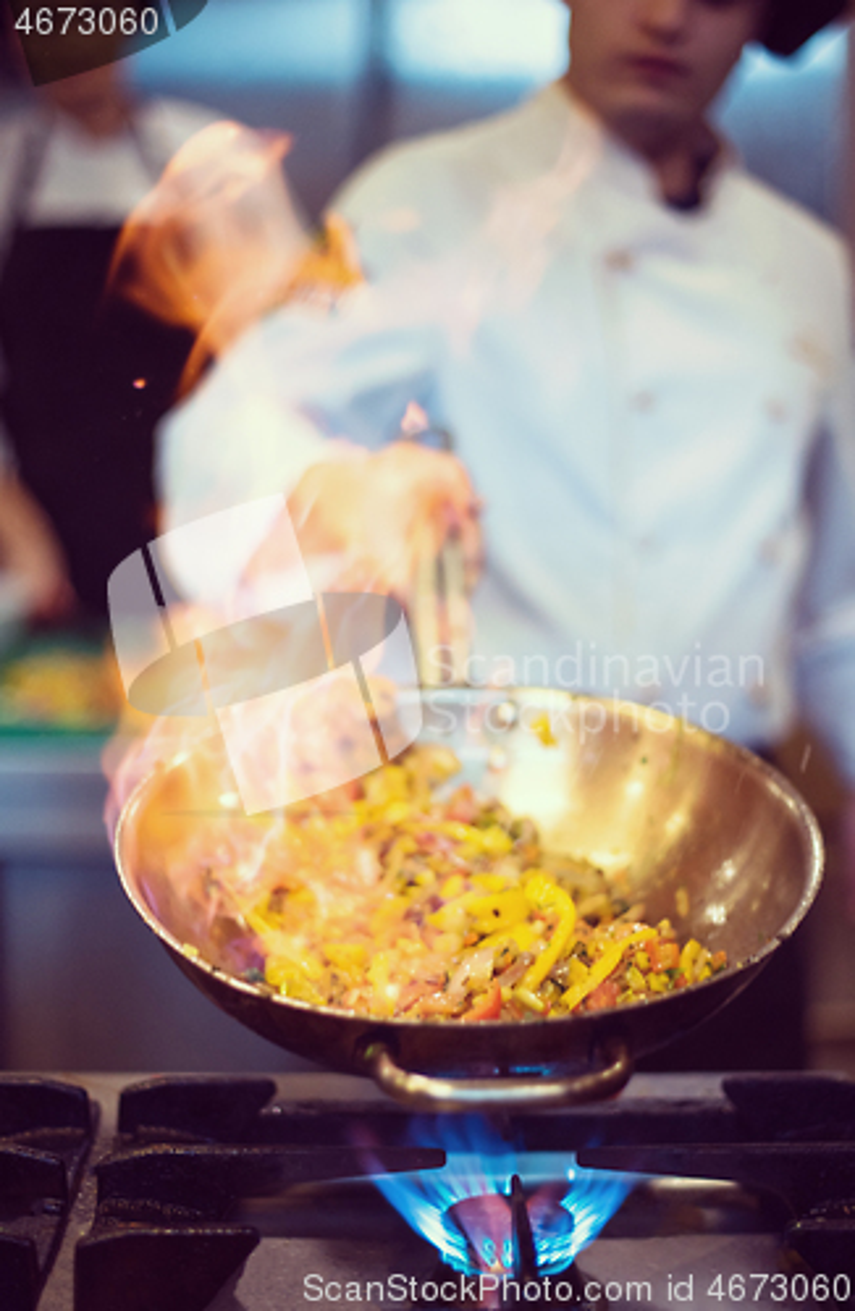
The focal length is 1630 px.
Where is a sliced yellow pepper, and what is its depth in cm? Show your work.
Location: (562, 932)
Endpoints: (536, 989), (552, 882)
Span in pixels = √((552 - 536)² + (989 - 882)²) = 108 px
Real span ≈ 5.3 cm
Depth = focal length × real span / span in pixels = 1630 × 5.3 / 108 = 80.0 cm
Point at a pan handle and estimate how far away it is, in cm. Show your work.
Location: (499, 1086)
Endpoints: (378, 1084), (628, 1081)
Span in pixels = √((628 - 378)² + (1084 - 1081)²) = 250 px
Real span ≈ 9.3 cm
Depth = focal length × real span / span in pixels = 1630 × 9.3 / 250 = 60.6 cm
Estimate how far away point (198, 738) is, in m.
0.827
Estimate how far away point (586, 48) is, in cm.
113.1
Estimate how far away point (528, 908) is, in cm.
79.5
